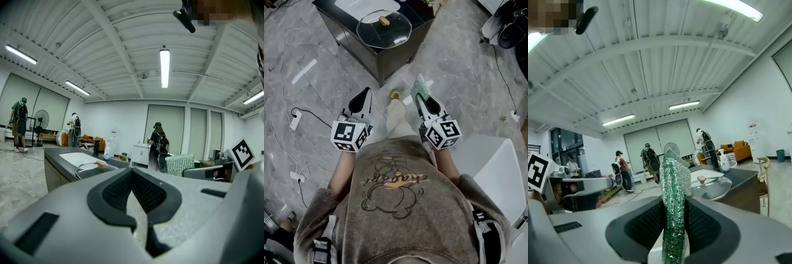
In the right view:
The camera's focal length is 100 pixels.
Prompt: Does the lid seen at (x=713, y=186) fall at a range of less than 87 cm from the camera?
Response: Yes.

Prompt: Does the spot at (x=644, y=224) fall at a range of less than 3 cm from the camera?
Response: No.

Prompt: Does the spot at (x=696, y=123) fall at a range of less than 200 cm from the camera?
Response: No.

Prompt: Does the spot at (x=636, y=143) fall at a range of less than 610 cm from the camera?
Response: Yes.

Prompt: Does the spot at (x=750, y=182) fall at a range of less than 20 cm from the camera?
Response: No.

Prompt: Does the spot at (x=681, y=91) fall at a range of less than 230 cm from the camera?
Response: No.

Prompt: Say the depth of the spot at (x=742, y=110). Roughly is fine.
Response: 262 cm.

